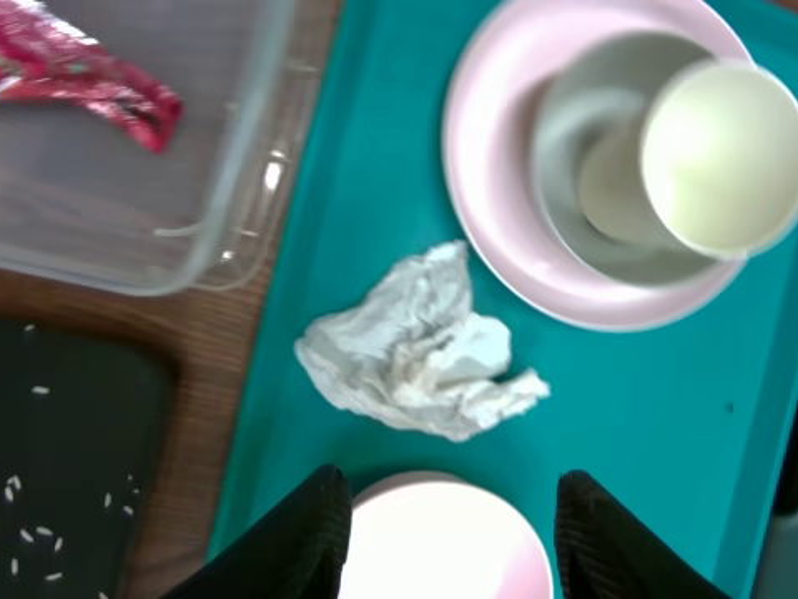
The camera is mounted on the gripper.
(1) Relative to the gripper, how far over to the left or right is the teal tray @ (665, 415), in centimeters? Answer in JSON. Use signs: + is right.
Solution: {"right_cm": 12.3}
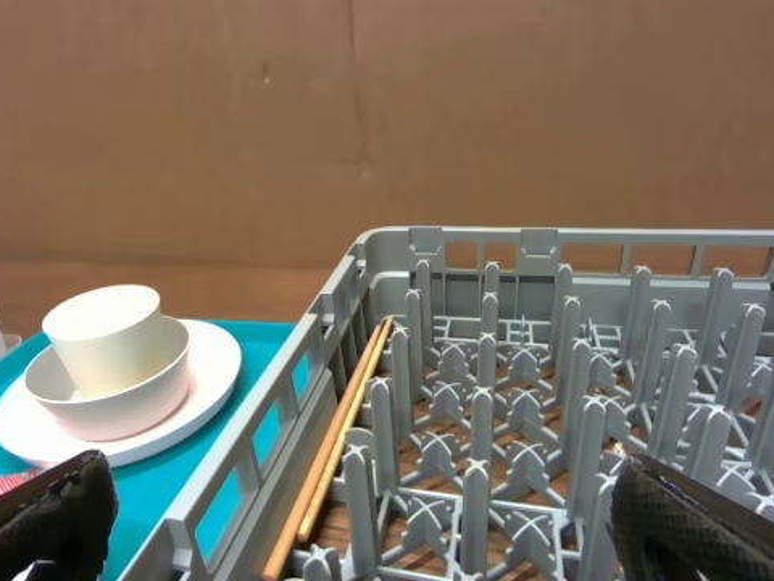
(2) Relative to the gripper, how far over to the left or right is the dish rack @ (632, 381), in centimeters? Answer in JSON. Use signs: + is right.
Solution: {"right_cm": 19.5}
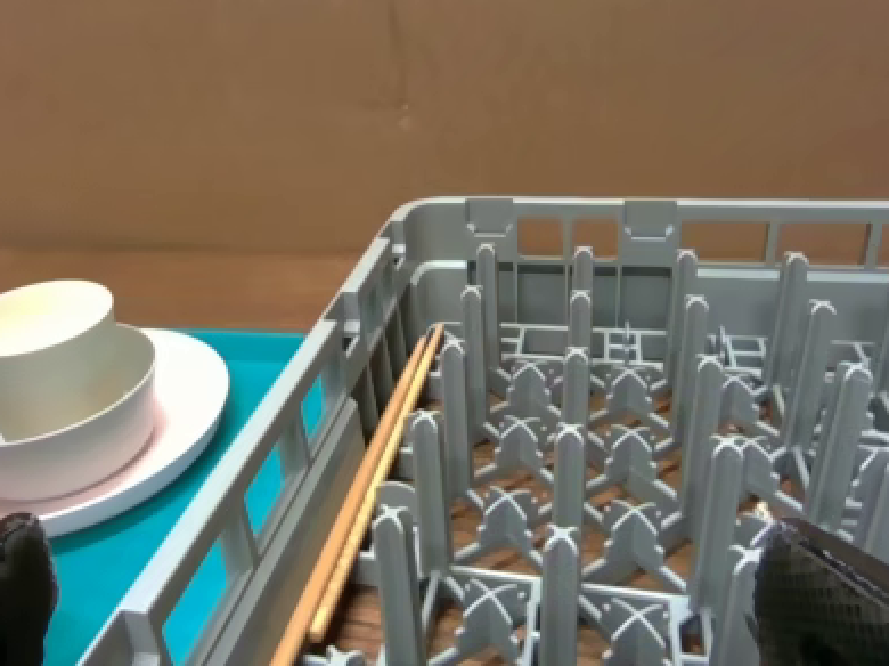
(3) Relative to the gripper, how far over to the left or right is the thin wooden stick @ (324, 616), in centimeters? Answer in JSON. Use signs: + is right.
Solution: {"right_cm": -3.0}
